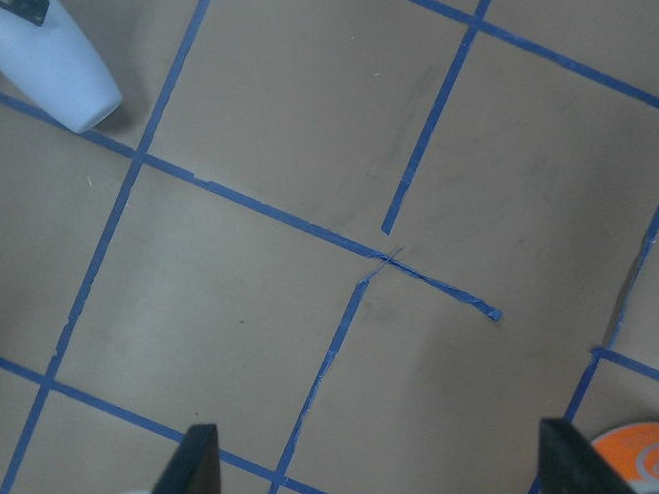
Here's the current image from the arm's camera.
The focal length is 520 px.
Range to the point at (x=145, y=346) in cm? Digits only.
50.4
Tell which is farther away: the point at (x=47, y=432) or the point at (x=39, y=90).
point at (x=47, y=432)
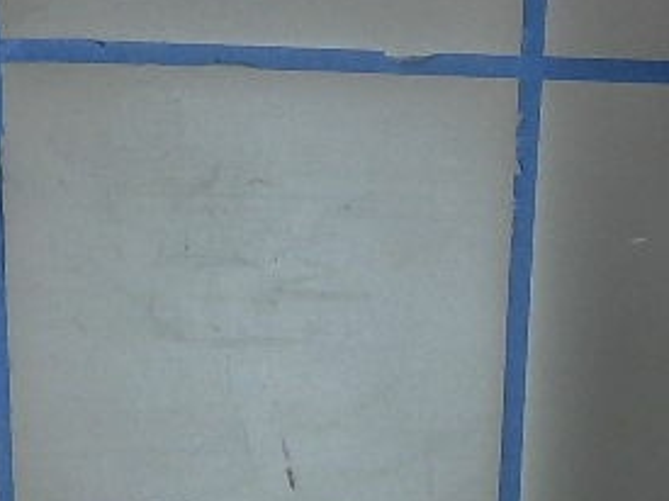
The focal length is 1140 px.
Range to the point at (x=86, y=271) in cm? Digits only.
53.0
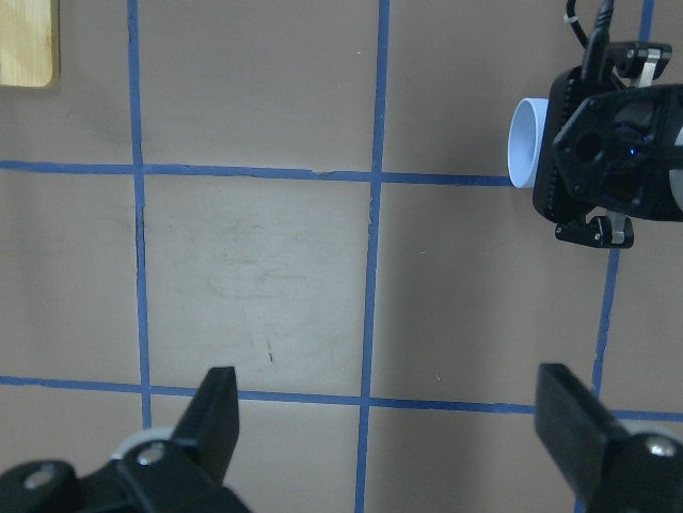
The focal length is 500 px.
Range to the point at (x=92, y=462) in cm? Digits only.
56.2
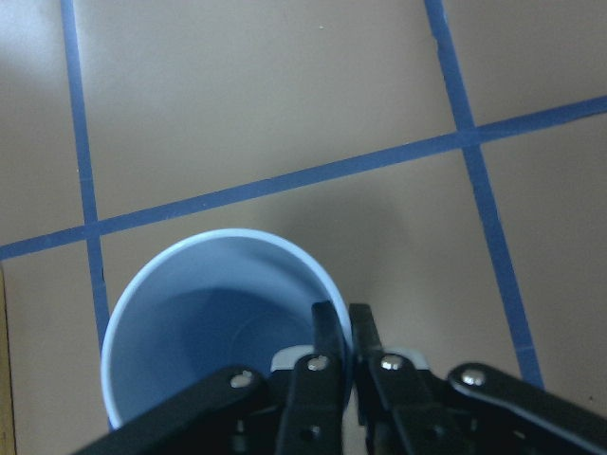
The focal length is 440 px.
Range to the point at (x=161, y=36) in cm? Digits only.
28.9
